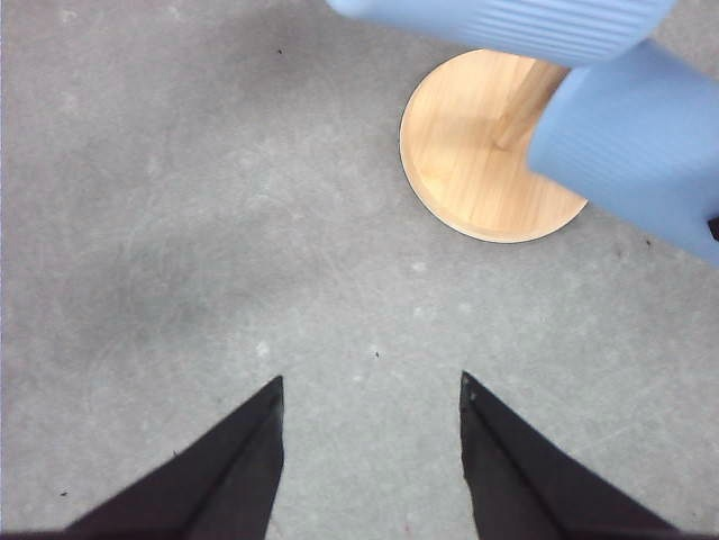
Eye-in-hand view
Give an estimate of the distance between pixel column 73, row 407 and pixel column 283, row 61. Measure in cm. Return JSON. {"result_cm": 29.4}
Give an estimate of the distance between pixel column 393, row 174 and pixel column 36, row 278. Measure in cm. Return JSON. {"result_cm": 26.6}
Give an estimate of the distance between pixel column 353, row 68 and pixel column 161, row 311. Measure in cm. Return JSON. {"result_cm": 23.5}
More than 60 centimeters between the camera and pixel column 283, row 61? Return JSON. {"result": false}
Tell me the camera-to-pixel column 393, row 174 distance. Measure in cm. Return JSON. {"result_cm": 38.9}
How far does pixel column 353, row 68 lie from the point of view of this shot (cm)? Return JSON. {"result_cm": 40.5}
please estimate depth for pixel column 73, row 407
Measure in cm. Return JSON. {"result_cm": 34.4}
